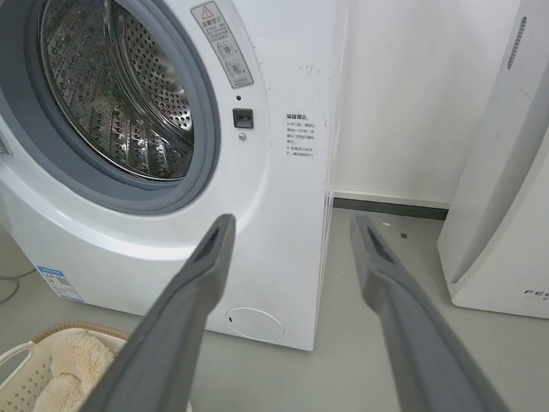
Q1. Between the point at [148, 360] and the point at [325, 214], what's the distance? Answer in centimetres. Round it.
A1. 32 centimetres

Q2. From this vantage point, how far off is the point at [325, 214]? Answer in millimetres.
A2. 369 millimetres

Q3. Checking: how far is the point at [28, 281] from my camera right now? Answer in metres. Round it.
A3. 0.78 metres

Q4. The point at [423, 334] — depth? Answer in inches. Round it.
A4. 3 inches

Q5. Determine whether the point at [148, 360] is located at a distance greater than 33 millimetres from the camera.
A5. yes

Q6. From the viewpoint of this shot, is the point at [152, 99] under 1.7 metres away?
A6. yes

